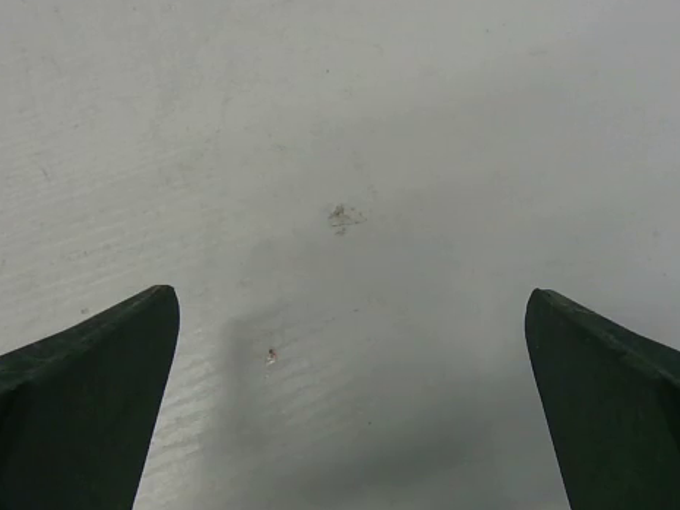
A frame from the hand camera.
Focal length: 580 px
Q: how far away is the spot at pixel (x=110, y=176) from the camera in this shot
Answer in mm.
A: Approximately 204 mm.
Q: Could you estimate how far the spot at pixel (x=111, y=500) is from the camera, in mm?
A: Approximately 114 mm.
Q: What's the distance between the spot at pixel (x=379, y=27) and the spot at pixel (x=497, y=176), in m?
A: Approximately 0.074 m.
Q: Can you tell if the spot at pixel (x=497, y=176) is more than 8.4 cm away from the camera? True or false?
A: True.
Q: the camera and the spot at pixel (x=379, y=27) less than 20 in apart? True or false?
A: True.
